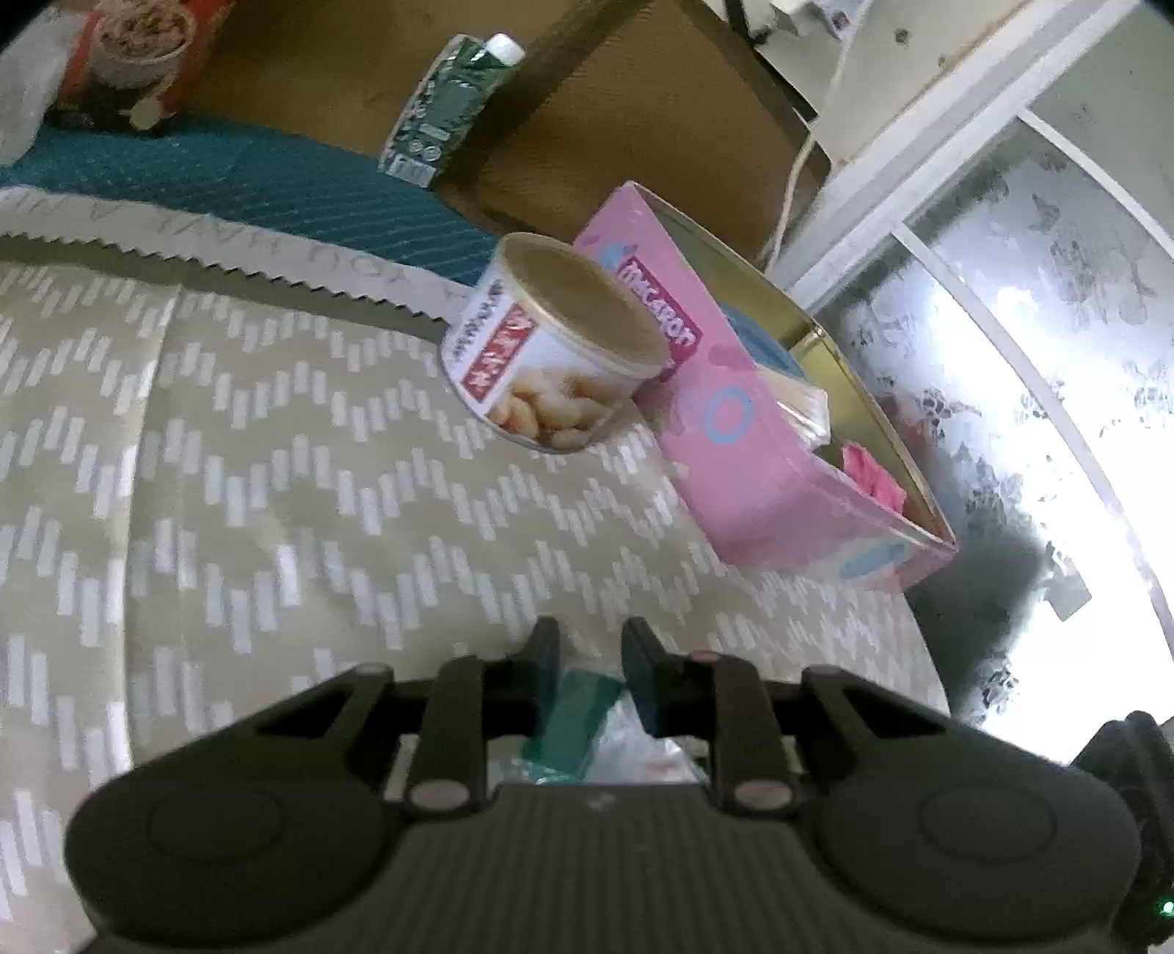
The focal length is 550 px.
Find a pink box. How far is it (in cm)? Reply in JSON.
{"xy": [768, 501], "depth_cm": 22.9}
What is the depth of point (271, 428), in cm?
14.0
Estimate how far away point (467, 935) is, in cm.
3.6
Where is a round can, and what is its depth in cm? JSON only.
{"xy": [548, 346], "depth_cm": 18.3}
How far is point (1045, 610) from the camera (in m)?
0.427
